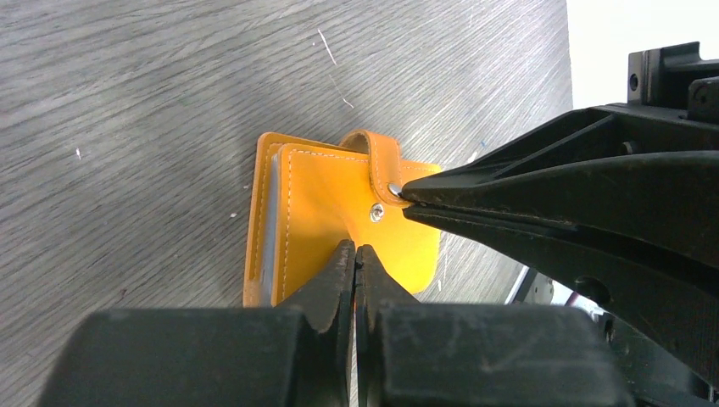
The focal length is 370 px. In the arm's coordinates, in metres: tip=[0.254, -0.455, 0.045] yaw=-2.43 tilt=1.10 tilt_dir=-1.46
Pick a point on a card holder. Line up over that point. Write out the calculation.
Card holder: pixel (326, 201)
Going straight down, the gripper lands at: (353, 249)
Offset right in the picture ≈ -0.014 m
Offset up in the picture ≈ 0.020 m
Picture right, in the arm's axes = (cos(yaw), sin(yaw)) = (cos(-2.43), sin(-2.43)) = (-0.757, -0.653)
Picture up, in the arm's axes = (-sin(yaw), cos(yaw)) = (0.653, -0.757)
Move = offset right * picture right + offset up * picture up = -0.014 * (-0.757, -0.653) + 0.020 * (0.653, -0.757) = (0.024, -0.006) m
Target = tip + move = (0.254, -0.455) + (0.024, -0.006) = (0.278, -0.461) m
Length of the move = sqrt(0.024^2 + (-0.006)^2) = 0.025 m
Lined up before moving (within 0.02 m)? 0.025 >= 0.02, so no
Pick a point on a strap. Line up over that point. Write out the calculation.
Strap: pixel (363, 142)
Going straight down, the gripper lands at: (353, 249)
Offset right in the picture ≈ 0.016 m
Offset up in the picture ≈ 0.047 m
Picture right, in the arm's axes = (cos(yaw), sin(yaw)) = (cos(-2.43), sin(-2.43)) = (-0.757, -0.653)
Picture up, in the arm's axes = (-sin(yaw), cos(yaw)) = (0.653, -0.757)
Move = offset right * picture right + offset up * picture up = 0.016 * (-0.757, -0.653) + 0.047 * (0.653, -0.757) = (0.019, -0.046) m
Target = tip + move = (0.254, -0.455) + (0.019, -0.046) = (0.273, -0.501) m
Length of the move = sqrt(0.019^2 + (-0.046)^2) = 0.050 m
Lined up before moving (within 0.02 m)? 0.050 >= 0.02, so no
